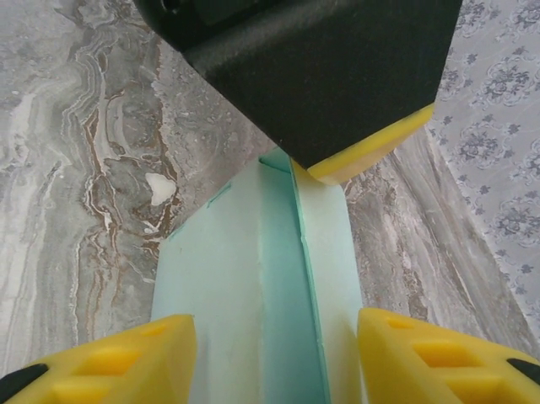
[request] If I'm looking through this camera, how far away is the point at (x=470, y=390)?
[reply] 5.8 centimetres
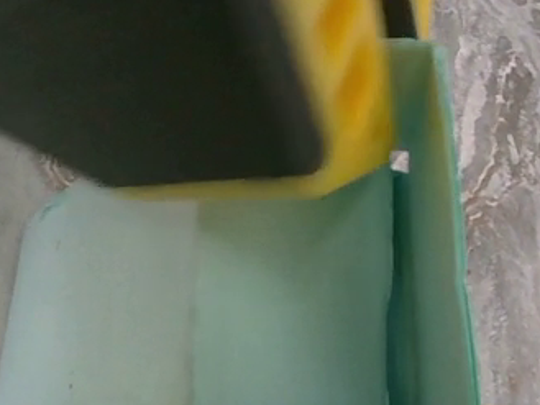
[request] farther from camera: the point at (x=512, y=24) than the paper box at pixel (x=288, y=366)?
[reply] yep
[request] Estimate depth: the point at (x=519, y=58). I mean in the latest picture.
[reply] 36.9 centimetres
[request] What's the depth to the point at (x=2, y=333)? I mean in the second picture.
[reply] 16.9 centimetres
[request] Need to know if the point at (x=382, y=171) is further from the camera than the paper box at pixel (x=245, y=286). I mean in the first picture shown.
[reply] yep
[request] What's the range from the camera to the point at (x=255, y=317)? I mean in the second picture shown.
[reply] 9.6 centimetres
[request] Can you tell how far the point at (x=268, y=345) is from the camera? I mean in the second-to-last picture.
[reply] 8.7 centimetres
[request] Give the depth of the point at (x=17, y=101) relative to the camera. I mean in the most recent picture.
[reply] 7.0 centimetres
